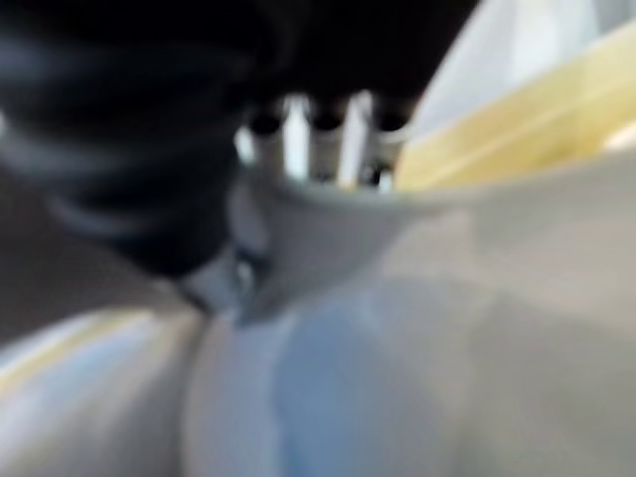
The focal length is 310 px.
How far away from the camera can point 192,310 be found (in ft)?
0.375

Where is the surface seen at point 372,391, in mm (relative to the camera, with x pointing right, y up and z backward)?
(22, -45, -102)

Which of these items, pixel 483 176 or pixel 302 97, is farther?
pixel 483 176

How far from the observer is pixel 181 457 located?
0.099 m

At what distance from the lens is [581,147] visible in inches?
5.63

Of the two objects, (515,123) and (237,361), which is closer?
(237,361)

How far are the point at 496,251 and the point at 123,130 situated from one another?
119 millimetres

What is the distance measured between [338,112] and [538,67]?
236 millimetres

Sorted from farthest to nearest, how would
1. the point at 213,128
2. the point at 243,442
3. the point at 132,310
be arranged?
1. the point at 132,310
2. the point at 243,442
3. the point at 213,128

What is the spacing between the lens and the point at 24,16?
0.039 m

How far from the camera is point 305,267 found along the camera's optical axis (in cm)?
11.3

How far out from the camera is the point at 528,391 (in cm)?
9.4

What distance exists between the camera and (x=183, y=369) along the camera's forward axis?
10.4 cm

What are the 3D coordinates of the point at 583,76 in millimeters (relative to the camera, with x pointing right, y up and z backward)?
(129, 82, -142)

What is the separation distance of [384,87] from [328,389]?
89mm

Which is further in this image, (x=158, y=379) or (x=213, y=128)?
(x=158, y=379)

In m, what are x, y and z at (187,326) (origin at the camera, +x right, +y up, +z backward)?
(-0.041, -0.026, -0.112)

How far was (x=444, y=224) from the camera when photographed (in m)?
0.116

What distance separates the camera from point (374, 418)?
100 mm

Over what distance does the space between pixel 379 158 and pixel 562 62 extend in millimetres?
115

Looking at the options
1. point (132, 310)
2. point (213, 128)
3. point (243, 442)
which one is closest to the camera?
point (213, 128)

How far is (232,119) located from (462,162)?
0.135 metres

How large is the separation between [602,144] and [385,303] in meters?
0.129
